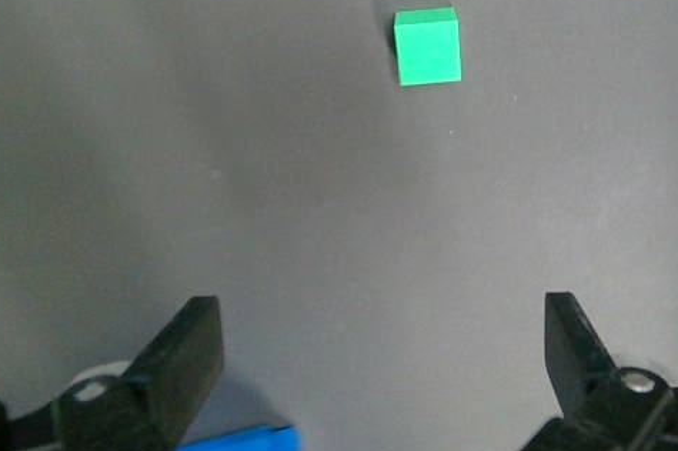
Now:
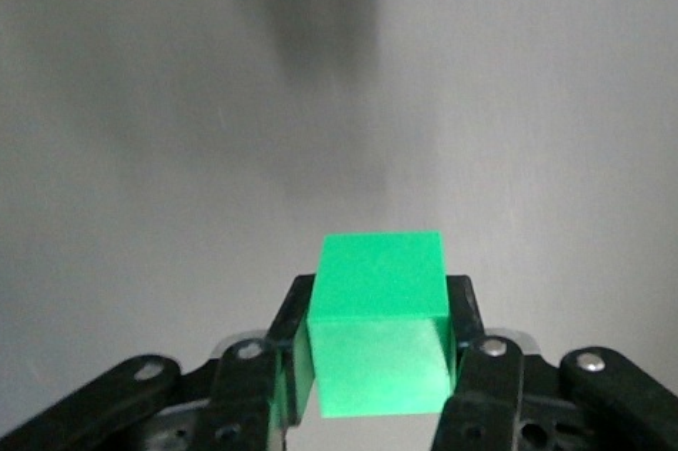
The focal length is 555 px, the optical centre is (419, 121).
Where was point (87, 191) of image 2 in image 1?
[372, 188]
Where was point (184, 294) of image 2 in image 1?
[431, 254]
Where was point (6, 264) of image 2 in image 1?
[324, 247]
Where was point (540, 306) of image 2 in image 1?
[677, 229]
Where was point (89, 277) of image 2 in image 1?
[372, 249]
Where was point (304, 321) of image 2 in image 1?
on the gripper
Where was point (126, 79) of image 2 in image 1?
[395, 111]
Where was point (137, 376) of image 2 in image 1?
on the gripper
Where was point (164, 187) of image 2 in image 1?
[418, 178]
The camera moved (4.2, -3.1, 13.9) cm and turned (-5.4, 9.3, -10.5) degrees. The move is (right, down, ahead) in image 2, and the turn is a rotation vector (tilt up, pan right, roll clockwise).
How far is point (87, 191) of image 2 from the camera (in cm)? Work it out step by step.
In image 1: (372, 188)
Lens distortion: small
Without the rotation = (372, 188) rotated by (5.4, -9.3, 10.5) degrees = (273, 118)
Shift in x = 273 - 87 = 186 px
Pixels from centre = 273 - 419 = -146 px
Depth = (focal length · move right - pixels from centre · move ahead) / shift = (555 · 4.2 - (-146) · 13.9) / 186 = (2331 - (-2029.4)) / 186 = 4360.4 / 186 = 23.4 cm
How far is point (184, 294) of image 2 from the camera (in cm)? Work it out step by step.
In image 1: (431, 254)
Lens distortion: small
Without the rotation = (431, 254) rotated by (5.4, -9.3, 10.5) degrees = (322, 193)
Shift in x = 322 - 184 = 138 px
Pixels from centre = 322 - 419 = -97 px
Depth = (focal length · move right - pixels from centre · move ahead) / shift = (555 · 4.2 - (-97) · 13.9) / 138 = (2331 - (-1348.3)) / 138 = 3679.3 / 138 = 26.7 cm
